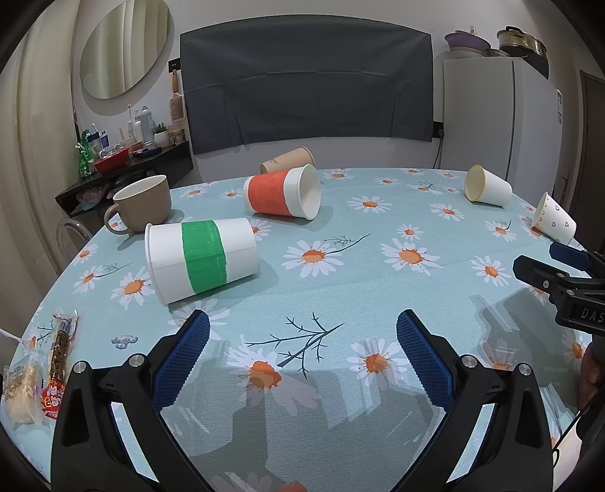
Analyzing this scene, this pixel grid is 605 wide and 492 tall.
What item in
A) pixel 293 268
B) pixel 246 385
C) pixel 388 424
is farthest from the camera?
pixel 293 268

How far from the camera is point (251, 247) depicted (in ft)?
0.622

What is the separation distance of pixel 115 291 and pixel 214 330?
148 mm

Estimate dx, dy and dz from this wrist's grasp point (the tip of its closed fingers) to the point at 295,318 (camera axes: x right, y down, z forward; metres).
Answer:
(-0.005, 0.021, 0.044)

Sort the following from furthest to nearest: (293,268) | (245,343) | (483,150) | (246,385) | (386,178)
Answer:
(483,150) > (386,178) > (293,268) > (245,343) > (246,385)

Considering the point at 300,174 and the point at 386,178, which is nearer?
the point at 300,174

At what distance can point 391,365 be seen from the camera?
0.438 feet

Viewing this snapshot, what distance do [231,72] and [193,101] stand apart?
8.14 inches

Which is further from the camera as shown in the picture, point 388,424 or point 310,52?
point 310,52

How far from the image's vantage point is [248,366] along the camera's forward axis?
0.140 meters

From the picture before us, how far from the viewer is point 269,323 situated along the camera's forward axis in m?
0.171

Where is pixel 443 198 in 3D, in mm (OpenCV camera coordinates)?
(259, -87, 363)

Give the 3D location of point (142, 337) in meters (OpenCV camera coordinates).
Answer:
(-0.135, 0.077, 0.153)

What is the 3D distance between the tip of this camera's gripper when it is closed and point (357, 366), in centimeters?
5.8

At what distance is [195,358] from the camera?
91mm

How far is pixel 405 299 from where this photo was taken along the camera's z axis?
18.1 centimetres

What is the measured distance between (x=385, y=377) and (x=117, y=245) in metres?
0.388

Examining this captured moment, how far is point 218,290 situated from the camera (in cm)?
20.2

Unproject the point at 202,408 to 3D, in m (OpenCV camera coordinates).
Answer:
(-0.063, 0.102, 0.111)

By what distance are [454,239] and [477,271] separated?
0.210 feet

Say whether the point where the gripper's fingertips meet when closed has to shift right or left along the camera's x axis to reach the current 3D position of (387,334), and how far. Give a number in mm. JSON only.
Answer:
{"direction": "right", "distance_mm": 63}

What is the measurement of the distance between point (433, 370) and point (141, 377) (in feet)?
0.344

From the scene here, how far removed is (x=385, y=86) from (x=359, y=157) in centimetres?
37.8

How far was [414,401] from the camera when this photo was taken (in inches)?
4.26

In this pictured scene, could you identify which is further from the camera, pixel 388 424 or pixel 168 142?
pixel 168 142

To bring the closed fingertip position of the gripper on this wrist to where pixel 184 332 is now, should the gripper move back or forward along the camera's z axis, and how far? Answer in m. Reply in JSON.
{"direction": "back", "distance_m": 0.043}

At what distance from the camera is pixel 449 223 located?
28.7cm
